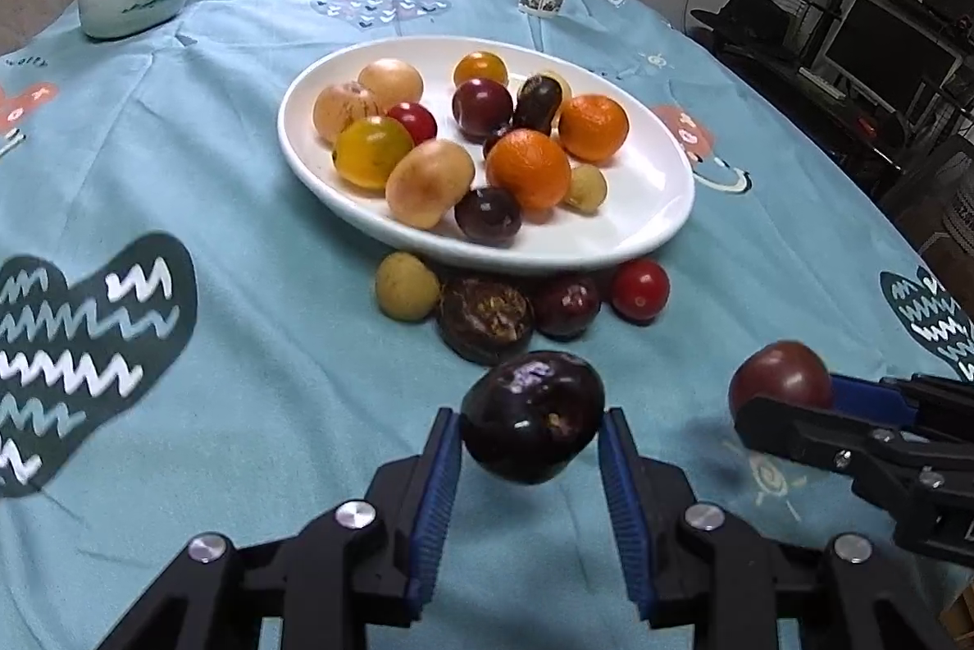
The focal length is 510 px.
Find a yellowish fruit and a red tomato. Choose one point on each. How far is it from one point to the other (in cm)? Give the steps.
Yellowish fruit: at (407, 286), depth ≈ 20.4 cm
Red tomato: at (639, 290), depth ≈ 23.5 cm
Gap across the image ≈ 10.2 cm
Depth gap = 23.5 - 20.4 = 3.1 cm
Distance = sqrt(gap across the image^2 + depth gap^2) = sqrt(10.2^2 + 3.1^2) = 10.7 cm
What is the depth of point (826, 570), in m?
0.062
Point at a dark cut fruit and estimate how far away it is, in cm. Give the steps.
Position in the image: (488, 318)
Edges: (438, 310), (531, 334)
Apparent size = sqrt((531 - 438)^2 + (334 - 310)^2) = 96 px
True size ≈ 3.9 cm
Depth = focal length * true size / apparent size = 510 * 3.9 / 96 = 20.7 cm
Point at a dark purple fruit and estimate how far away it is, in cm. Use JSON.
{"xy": [531, 416], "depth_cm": 10.8}
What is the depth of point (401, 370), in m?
0.195
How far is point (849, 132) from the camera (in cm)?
92.0
